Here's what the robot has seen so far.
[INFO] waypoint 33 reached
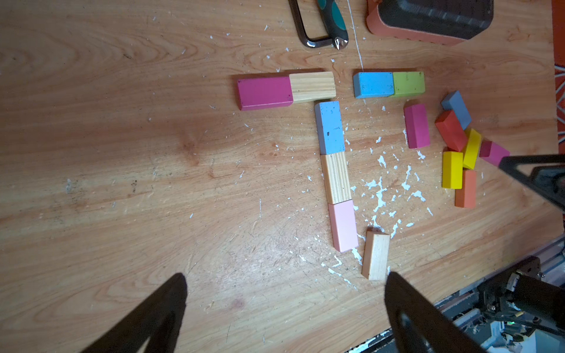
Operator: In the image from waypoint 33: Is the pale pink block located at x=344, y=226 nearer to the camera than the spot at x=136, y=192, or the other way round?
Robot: spot at x=136, y=192
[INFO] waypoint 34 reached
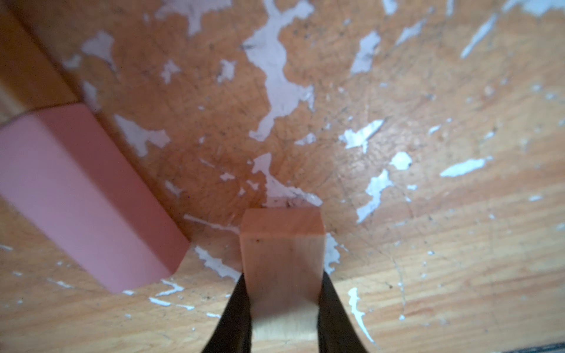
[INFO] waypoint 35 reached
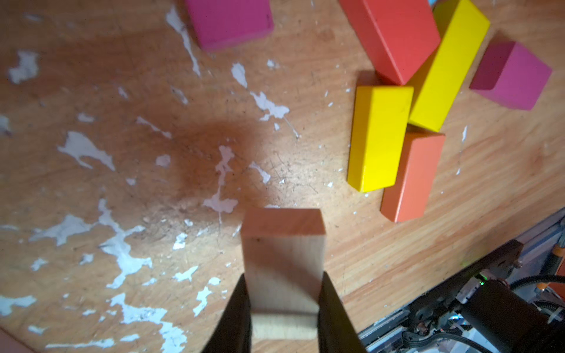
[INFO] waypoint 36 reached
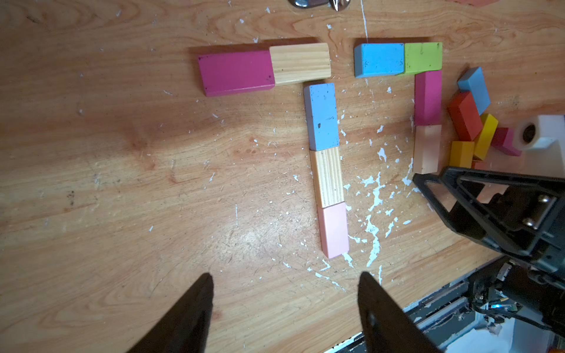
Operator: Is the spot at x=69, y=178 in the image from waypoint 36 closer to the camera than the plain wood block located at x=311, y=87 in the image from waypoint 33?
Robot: yes
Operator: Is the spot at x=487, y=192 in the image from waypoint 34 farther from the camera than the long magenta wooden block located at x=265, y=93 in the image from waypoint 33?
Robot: no
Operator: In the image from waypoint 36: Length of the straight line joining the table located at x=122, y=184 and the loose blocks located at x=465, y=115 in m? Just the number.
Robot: 0.405
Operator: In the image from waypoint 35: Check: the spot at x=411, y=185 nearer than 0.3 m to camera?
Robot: yes
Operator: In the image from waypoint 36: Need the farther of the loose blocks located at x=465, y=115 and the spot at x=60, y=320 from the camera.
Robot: loose blocks located at x=465, y=115
